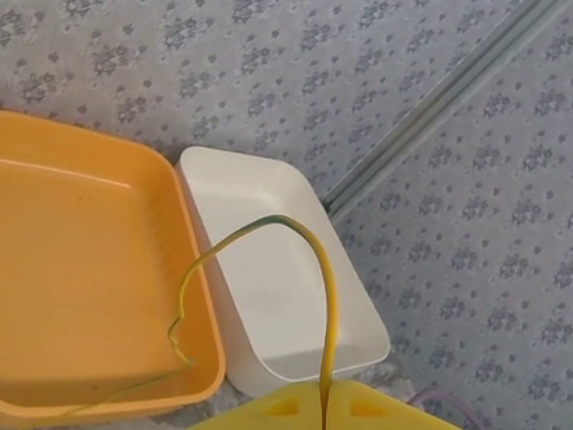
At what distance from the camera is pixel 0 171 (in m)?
0.645

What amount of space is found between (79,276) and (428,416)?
0.608 m

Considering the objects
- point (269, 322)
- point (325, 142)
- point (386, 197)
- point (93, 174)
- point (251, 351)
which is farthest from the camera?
point (386, 197)

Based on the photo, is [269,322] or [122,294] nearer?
[122,294]

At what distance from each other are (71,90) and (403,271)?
2.056ft

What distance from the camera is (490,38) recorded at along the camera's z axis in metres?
0.863

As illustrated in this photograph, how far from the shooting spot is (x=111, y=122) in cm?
72.3

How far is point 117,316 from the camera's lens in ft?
2.047

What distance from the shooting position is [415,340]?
3.148ft

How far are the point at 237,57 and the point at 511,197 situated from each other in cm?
48.0

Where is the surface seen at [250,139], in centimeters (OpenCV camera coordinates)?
(-5.6, -11.9, 86.0)

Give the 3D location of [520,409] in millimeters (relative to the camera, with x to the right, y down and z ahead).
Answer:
(358, 298, 812)

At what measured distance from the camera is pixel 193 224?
0.707 meters

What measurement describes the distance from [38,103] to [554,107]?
2.377 feet

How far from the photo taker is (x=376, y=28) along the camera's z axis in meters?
0.760

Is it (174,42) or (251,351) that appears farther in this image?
(174,42)

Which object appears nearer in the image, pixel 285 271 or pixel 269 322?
pixel 269 322

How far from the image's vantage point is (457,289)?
908 millimetres

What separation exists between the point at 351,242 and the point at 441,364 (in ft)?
0.964

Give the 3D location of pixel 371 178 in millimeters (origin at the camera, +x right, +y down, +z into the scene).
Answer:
(164, -71, 1046)

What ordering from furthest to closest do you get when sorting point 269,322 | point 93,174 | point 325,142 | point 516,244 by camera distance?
point 325,142, point 516,244, point 269,322, point 93,174

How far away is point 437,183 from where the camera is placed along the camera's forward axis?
0.952 metres

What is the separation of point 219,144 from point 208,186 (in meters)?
0.067
